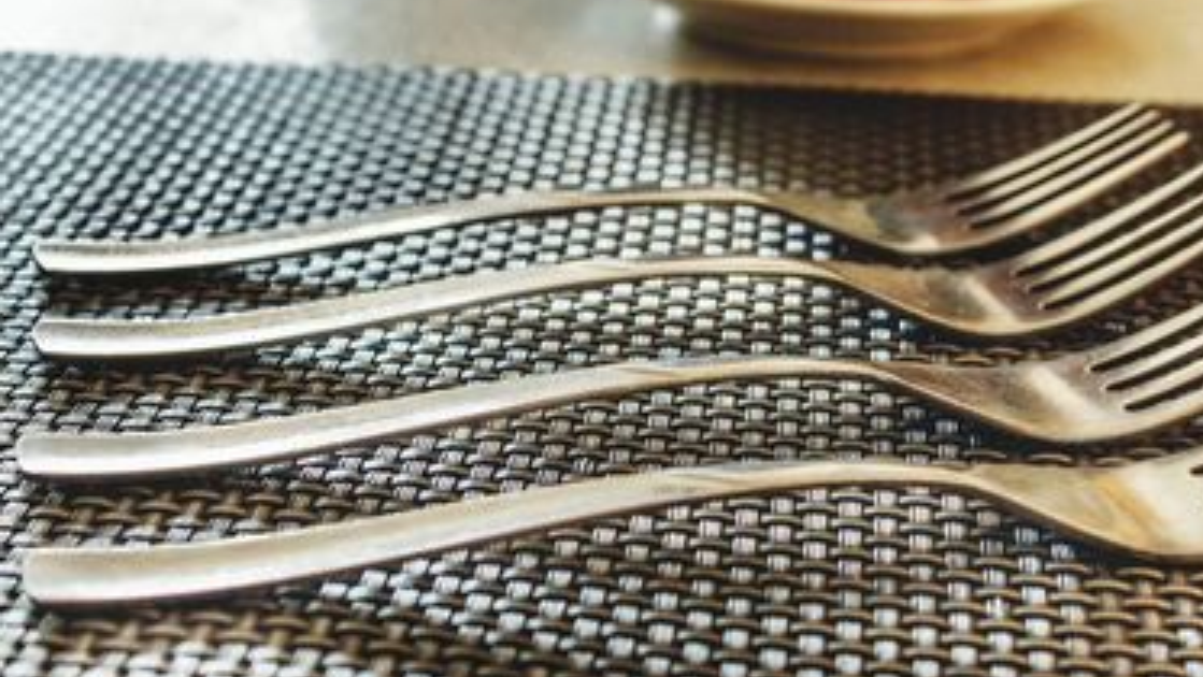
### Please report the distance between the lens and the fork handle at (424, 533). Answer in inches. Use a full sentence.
Looking through the camera, the fork handle at (424, 533) is about 17.3 inches away.

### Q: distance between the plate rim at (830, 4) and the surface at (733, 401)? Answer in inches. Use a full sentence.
The surface at (733, 401) lies at a distance from the plate rim at (830, 4) of about 6.6 inches.

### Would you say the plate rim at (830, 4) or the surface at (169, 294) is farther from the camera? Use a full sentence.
In this photo, of the plate rim at (830, 4) and the surface at (169, 294), the more distant one is the plate rim at (830, 4).

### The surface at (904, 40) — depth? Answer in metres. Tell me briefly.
The depth of the surface at (904, 40) is 0.664 metres.

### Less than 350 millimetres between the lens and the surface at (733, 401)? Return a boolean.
false

